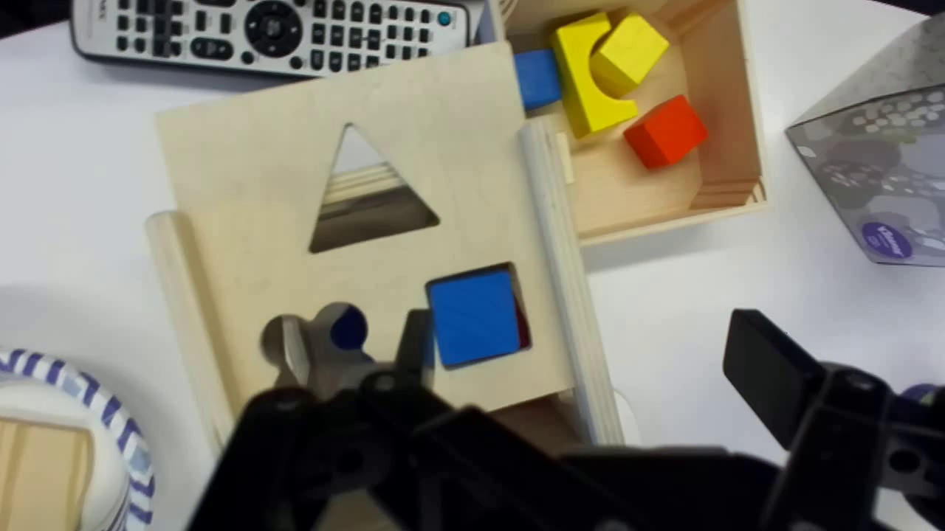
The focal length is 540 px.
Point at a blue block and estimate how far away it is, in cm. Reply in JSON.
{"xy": [475, 316], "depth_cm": 19.7}
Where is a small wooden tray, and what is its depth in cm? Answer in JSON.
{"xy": [727, 88], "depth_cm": 29.6}
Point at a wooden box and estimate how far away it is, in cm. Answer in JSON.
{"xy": [243, 158], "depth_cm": 18.8}
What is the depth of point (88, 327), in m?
0.305
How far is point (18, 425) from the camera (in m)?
0.300
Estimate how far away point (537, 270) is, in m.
0.200
